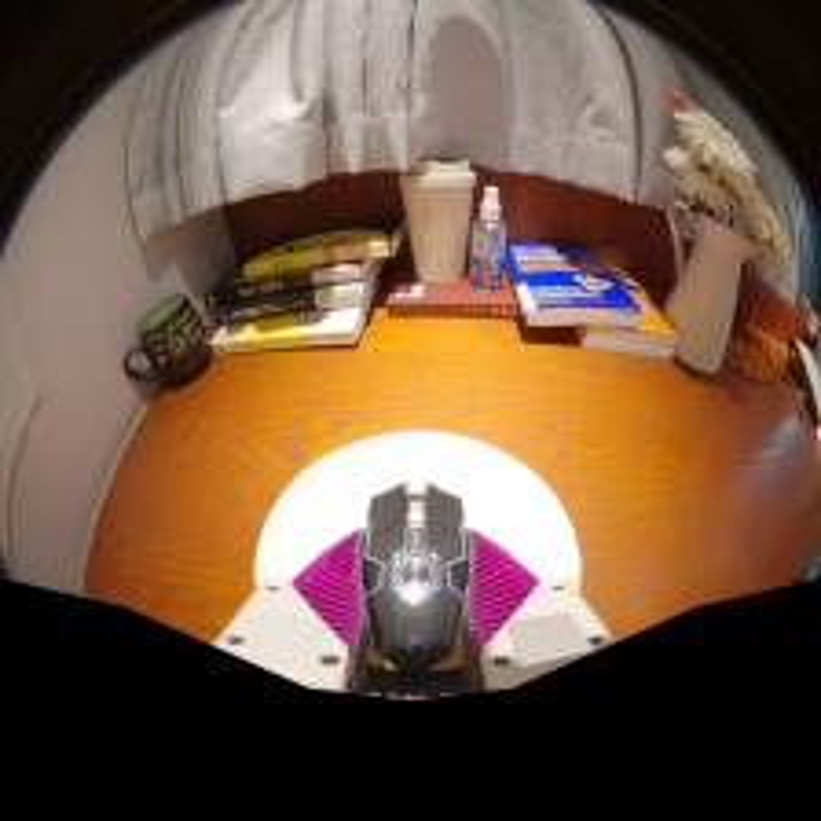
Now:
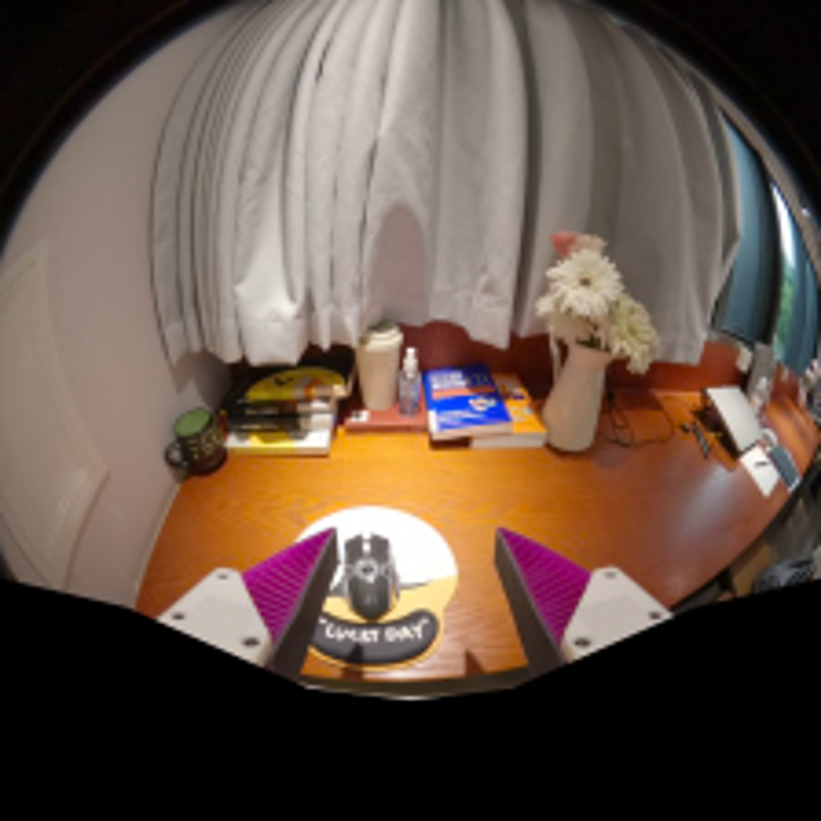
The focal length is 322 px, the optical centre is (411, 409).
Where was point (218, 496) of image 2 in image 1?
[188, 416]
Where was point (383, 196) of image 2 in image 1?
[436, 7]
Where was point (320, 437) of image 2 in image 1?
[346, 318]
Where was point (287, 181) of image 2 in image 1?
out of view
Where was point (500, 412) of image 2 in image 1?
[621, 296]
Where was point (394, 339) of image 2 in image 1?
[464, 172]
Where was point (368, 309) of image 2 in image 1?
[422, 125]
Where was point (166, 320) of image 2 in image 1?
[137, 191]
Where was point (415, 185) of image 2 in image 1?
out of view
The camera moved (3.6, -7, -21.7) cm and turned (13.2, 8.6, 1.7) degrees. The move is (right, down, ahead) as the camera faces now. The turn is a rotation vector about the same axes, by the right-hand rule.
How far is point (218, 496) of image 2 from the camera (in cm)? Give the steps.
Match in image 1: (188, 416)
Lens distortion: too large to triangulate
Depth by eye ≈ 47.4 cm
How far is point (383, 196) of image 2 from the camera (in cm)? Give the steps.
Match in image 1: (436, 7)
Lens distortion: too large to triangulate
Depth by eye ≈ 38.3 cm
